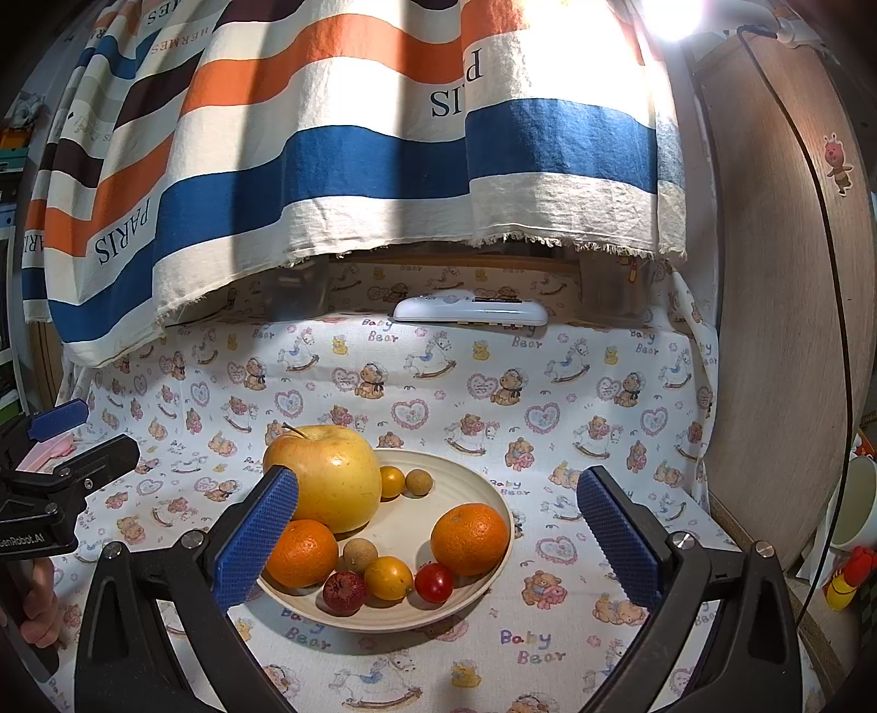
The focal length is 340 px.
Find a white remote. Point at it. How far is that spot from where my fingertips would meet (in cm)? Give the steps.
Where the fingertips would meet: at (441, 463), depth: about 12.9 cm
White remote: at (455, 305), depth: about 29.7 cm
Ahead = object depth - fingertip depth = 29.7 - 12.9 = 16.8 cm
Right of the fingertips: about 1.3 cm
Down from the fingertips: about -9.4 cm
Total distance = sqrt(ahead^2 + right^2 + down^2) = sqrt(16.8^2 + 1.3^2 + (-9.4)^2) = 19.3 cm
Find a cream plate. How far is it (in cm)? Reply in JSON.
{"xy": [400, 528], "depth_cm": 23.8}
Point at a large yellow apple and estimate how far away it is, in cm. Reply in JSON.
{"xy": [336, 469], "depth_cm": 20.9}
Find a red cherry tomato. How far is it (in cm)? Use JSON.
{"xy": [433, 583], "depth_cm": 16.6}
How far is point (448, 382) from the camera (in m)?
0.32
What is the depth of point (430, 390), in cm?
32.0
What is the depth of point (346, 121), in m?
0.21
